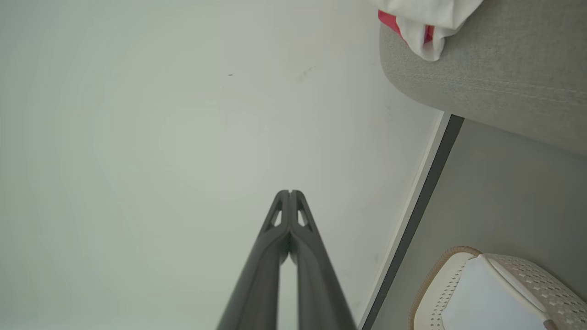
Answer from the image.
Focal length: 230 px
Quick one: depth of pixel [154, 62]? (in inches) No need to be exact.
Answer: 19 in
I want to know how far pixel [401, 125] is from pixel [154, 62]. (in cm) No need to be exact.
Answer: 59 cm
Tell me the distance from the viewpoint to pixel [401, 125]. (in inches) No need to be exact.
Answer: 22 in
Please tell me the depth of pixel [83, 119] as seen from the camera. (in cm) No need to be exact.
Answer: 51 cm
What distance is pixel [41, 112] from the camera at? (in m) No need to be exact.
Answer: 0.50 m
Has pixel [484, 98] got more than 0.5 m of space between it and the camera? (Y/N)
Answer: N
